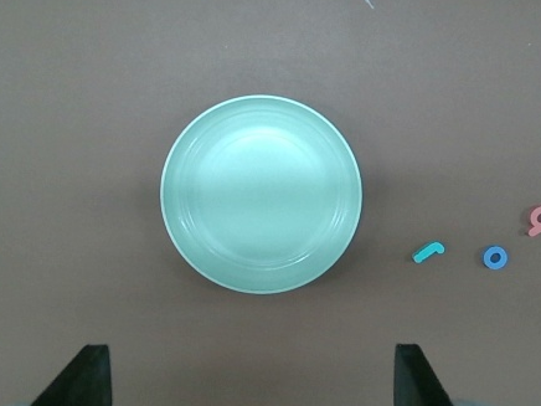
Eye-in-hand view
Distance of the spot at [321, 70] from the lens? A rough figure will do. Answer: ~47 centimeters
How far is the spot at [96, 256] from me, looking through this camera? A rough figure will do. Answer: ~52 centimeters
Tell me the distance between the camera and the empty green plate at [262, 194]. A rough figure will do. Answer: ~50 centimeters
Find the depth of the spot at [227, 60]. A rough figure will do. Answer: ~47 centimeters
